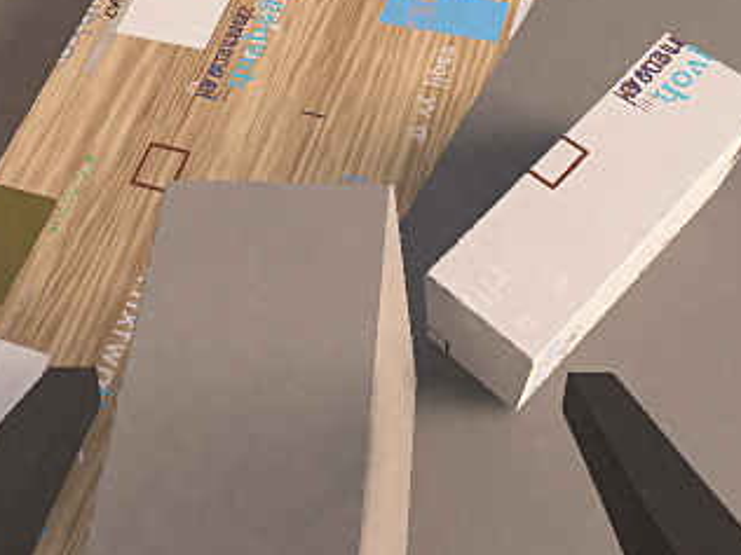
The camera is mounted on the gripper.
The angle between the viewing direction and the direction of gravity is 24°.
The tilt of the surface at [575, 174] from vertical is 90°.
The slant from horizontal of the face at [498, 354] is 90°.
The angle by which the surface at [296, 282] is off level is 0°.
